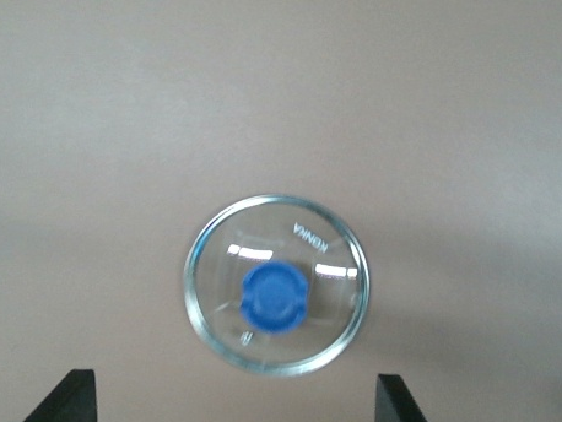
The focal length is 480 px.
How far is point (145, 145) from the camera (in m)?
0.452
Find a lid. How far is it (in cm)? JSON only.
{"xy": [276, 303], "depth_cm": 40.0}
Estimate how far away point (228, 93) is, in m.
0.442
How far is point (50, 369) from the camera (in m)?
0.479
